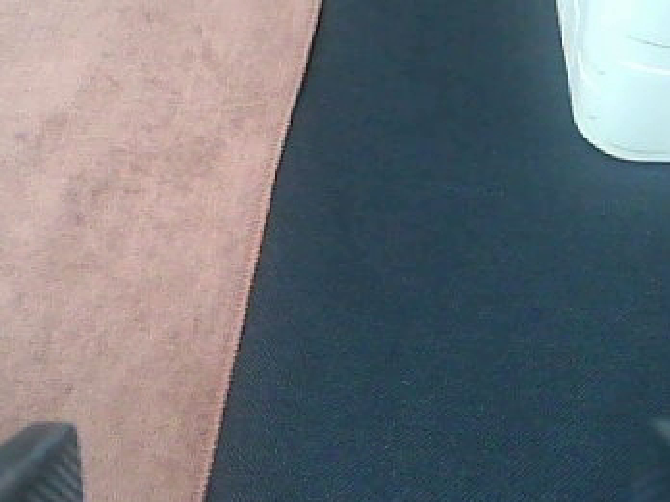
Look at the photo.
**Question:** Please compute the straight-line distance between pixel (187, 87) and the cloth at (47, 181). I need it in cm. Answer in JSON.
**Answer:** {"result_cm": 9.0}

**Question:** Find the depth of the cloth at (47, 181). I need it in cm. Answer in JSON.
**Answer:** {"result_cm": 47.4}

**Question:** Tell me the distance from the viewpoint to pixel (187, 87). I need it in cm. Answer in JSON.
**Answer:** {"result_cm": 51.2}

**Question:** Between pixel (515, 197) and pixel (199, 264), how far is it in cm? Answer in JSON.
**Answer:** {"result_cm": 15.2}

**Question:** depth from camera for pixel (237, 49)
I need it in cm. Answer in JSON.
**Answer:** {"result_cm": 52.8}

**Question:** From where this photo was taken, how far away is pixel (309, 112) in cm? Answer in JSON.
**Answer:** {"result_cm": 49.8}

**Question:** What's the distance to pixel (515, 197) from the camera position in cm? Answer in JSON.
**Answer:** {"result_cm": 45.8}

